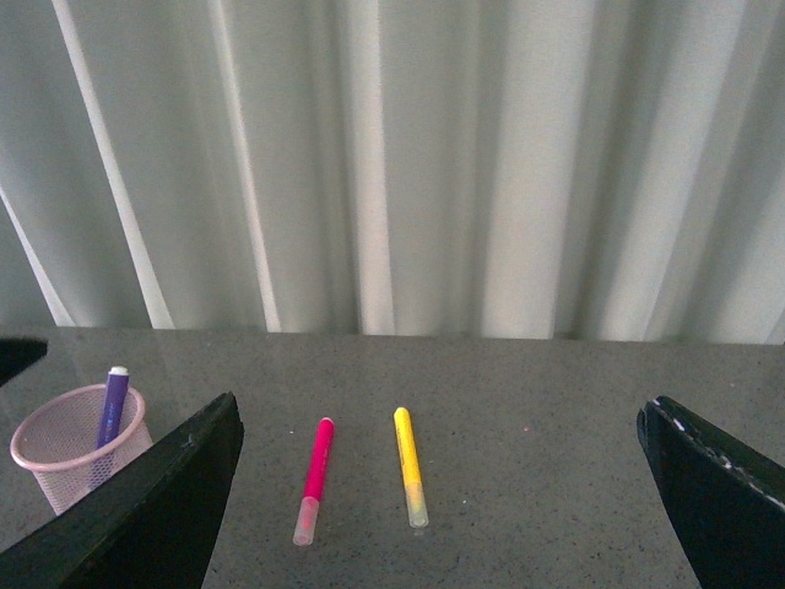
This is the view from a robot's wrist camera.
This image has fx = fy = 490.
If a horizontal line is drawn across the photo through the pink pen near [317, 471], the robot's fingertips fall above it.
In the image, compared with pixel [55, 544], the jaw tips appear higher.
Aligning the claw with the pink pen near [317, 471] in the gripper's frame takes 77 mm to the left and 283 mm down.
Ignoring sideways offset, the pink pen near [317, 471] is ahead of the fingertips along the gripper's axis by 226 mm.
